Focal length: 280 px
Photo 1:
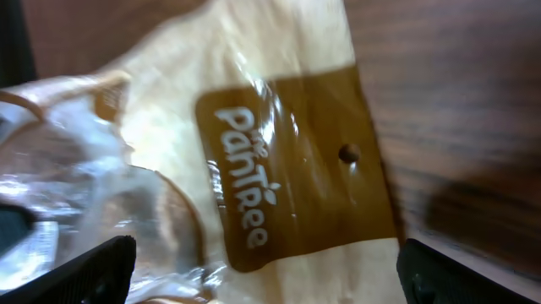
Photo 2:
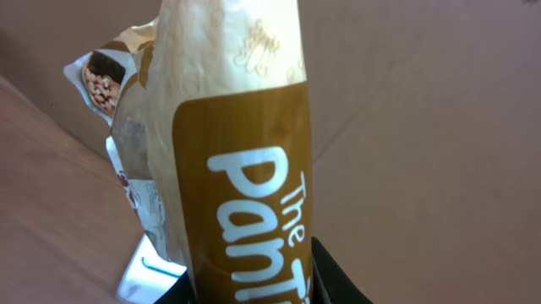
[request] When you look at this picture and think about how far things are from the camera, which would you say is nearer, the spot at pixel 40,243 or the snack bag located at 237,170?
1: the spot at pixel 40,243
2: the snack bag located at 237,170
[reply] 2
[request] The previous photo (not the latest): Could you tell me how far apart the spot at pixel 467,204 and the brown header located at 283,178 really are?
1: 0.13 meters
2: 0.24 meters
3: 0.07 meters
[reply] 3
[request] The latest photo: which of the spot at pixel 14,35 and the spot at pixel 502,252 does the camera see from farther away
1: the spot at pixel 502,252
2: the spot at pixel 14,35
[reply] 2
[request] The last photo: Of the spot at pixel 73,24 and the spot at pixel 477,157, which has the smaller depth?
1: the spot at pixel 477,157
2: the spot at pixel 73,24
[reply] 1
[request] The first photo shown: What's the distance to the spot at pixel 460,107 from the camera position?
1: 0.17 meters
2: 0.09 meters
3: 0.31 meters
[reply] 2
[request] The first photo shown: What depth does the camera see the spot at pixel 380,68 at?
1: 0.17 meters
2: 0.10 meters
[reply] 2
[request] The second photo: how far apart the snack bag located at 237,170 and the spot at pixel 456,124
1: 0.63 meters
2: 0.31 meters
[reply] 2
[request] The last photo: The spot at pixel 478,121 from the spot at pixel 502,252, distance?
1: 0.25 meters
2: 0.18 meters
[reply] 2
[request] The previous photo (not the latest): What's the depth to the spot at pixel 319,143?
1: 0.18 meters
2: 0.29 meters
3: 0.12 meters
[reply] 3
